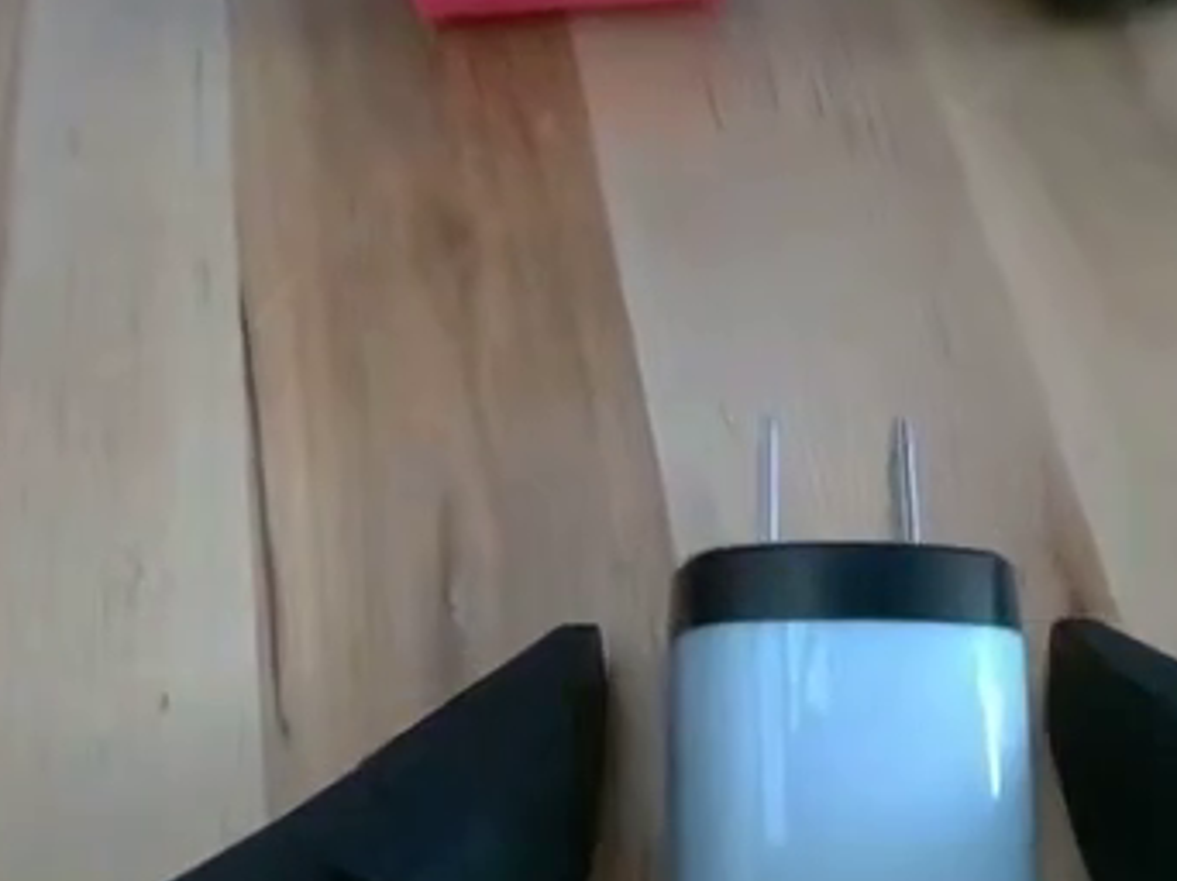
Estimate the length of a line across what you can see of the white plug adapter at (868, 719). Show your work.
Real size: about 2.7 cm
Edge pixels: (669, 719), (1027, 719)
Size in pixels = 1027 - 669 = 358 px
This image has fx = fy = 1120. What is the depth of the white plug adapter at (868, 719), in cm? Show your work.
Distance = focal length * real size / size in pixels = 1120 * 2.7 / 358 = 8.4 cm
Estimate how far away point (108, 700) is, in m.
0.112
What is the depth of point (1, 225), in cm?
13.4
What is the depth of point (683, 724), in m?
0.086
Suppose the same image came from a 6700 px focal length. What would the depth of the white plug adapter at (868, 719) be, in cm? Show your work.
Distance = focal length * real size / size in pixels = 6700 * 2.7 / 358 = 50.5 cm
